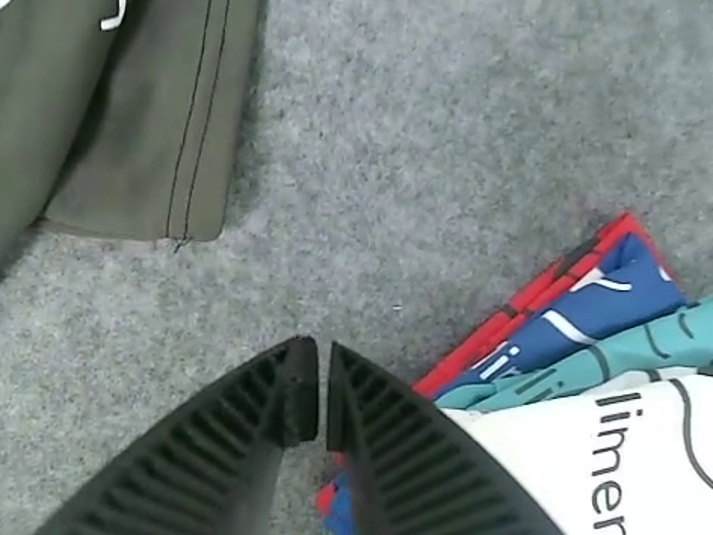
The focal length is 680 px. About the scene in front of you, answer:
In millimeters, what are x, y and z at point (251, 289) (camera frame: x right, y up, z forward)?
(-41, -8, 266)

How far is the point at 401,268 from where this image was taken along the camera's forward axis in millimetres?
274

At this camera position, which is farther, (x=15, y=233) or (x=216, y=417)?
(x=15, y=233)

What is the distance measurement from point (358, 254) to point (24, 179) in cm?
12.1

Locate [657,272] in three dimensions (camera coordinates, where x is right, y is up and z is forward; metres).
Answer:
(0.119, -0.002, 0.268)

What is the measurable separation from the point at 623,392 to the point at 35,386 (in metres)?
0.21

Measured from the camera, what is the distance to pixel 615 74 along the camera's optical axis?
0.918 ft

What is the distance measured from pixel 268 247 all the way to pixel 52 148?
82 mm

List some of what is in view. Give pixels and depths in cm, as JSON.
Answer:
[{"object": "olive shirt", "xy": [50, 83], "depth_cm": 22.1}]

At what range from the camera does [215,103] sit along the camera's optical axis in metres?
0.25

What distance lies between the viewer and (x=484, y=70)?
269 mm

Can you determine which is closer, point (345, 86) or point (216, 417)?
point (216, 417)

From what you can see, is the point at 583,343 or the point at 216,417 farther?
the point at 583,343

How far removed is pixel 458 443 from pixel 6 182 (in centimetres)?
18.7

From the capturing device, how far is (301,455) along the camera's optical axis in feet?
0.92

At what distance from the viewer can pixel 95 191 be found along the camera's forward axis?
241 mm

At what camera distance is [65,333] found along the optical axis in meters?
0.26

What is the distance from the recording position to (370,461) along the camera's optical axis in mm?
102
